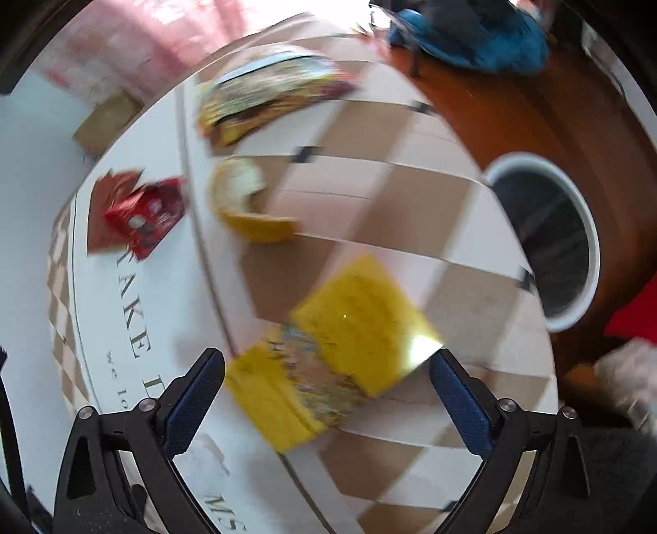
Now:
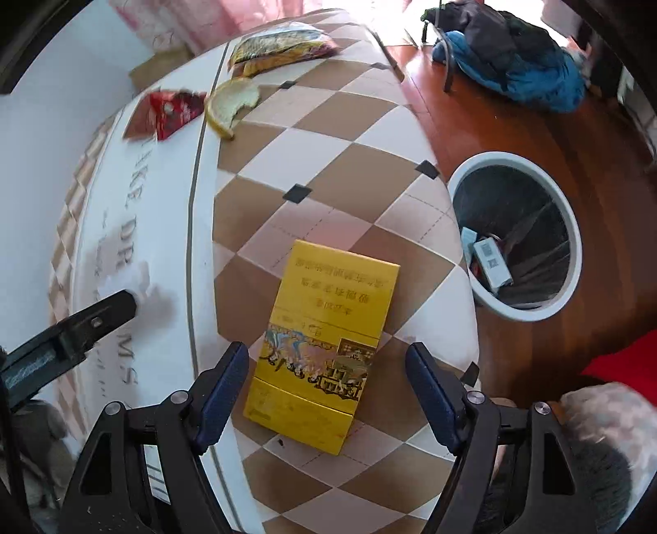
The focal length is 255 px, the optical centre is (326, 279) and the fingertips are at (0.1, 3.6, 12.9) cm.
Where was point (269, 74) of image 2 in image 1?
[262, 135]
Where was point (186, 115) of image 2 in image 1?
[166, 223]
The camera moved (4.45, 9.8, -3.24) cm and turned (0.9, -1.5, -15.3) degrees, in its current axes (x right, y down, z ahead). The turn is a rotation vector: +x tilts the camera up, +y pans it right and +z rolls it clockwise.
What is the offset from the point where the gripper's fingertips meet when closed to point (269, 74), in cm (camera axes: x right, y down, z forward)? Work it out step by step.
Match in image 1: (262, 135)
Lens distortion: too large to triangulate
Depth: about 18.2 cm
Right of the camera: about -5.6 cm
Down from the camera: about -19.9 cm
Offset = (right, down, depth) - fingertips = (-5.6, -19.9, 18.2) - (0.1, 3.6, 12.9) = (-5.7, -23.5, 5.3) cm
If I closed now, would that point be between the fingertips? no
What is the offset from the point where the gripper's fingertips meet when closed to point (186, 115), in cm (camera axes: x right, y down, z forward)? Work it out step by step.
Match in image 1: (166, 223)
Lens distortion: too large to triangulate
Depth: about 18.8 cm
Right of the camera: about -14.2 cm
Down from the camera: about -16.6 cm
Offset = (right, down, depth) - fingertips = (-14.2, -16.6, 18.8) - (0.1, 3.6, 12.9) = (-14.3, -20.2, 5.9) cm
If I closed now, would that point be between the fingertips? no
